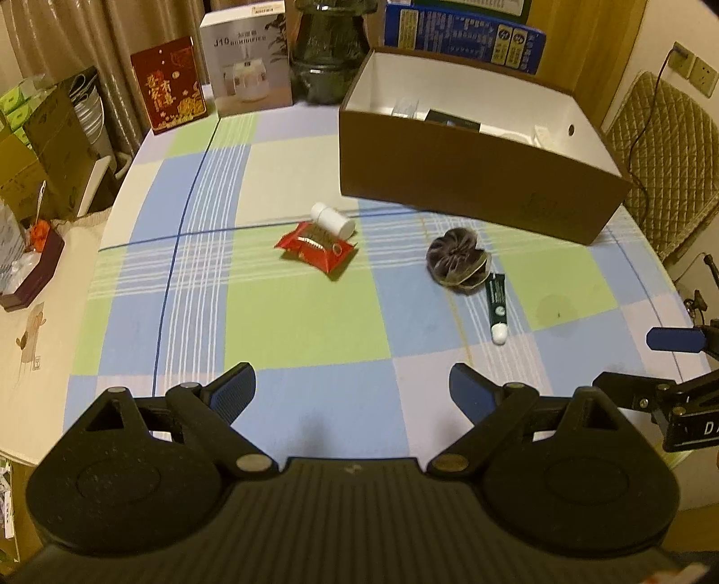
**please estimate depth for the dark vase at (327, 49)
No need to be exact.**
The dark vase at (327, 49) has a depth from the camera of 42 centimeters.

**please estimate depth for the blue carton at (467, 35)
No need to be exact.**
The blue carton at (467, 35) has a depth from the camera of 41 centimeters.

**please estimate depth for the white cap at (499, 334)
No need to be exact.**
The white cap at (499, 334) has a depth from the camera of 28 centimeters.

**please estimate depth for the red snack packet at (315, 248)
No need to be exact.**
The red snack packet at (315, 248) has a depth from the camera of 32 centimeters.

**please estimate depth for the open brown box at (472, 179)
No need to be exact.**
The open brown box at (472, 179) has a depth from the camera of 33 centimeters.

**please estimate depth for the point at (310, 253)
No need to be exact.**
The point at (310, 253) has a depth from the camera of 33 centimeters.

